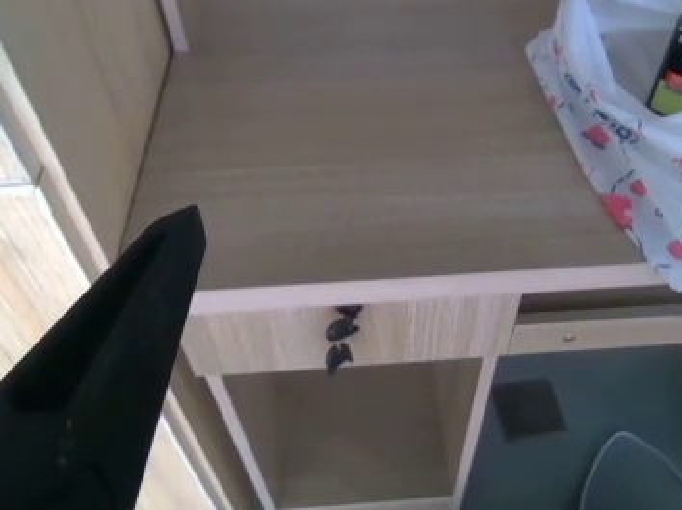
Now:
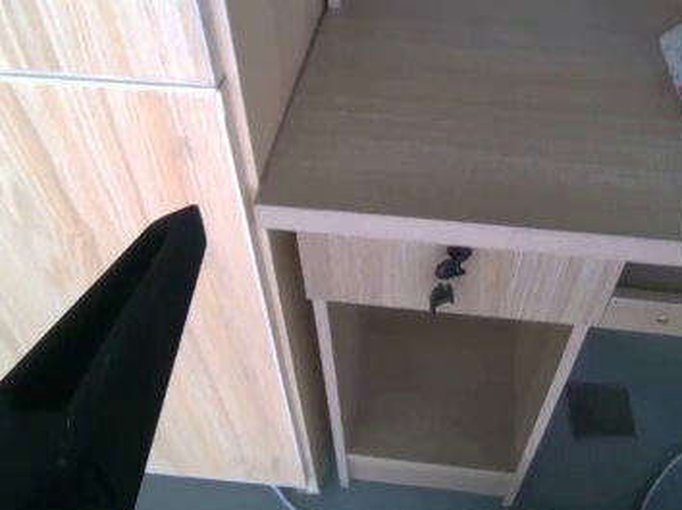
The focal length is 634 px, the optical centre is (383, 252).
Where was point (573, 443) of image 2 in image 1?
[506, 446]
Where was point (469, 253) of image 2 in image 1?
[359, 309]
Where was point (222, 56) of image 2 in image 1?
[34, 146]
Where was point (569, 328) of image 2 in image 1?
[478, 359]
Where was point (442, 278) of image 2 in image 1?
[334, 339]
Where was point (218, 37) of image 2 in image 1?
[23, 126]
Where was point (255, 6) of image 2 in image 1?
[70, 78]
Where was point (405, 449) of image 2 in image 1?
[338, 492]
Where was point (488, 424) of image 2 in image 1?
[418, 448]
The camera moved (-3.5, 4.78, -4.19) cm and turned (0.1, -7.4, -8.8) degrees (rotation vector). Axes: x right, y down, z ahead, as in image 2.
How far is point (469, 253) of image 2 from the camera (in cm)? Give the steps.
In image 1: (359, 309)
Lens distortion: small
Corrected for the turn = (359, 309) rotated by (-0.1, 7.4, 8.8) degrees = (432, 312)
Disparity in y = 312 - 253 = 59 px
Pixels from centre = 312 - 252 = 60 px
Depth = (focal length * move down - pixels from centre * move ahead) / disparity = (634 * 4.78 - 60 * (-4.19)) / 59 = (3030.52 - (-251.4)) / 59 = 3281.92 / 59 = 55.6 cm
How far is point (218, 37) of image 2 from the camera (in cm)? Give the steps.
In image 1: (23, 126)
Lens distortion: small
Corrected for the turn = (23, 126) rotated by (-0.1, 7.4, 8.8) degrees = (146, 90)
Disparity in x = 146 - 218 = -72 px
Pixels from centre = 146 - 383 = -237 px
Depth = (focal length * move right - pixels from centre * move ahead) / disparity = (634 * (-3.5) - (-237) * (-4.19)) / (-72) = (-2219 - 993.03) / (-72) = -3212.03 / (-72) = 44.6 cm
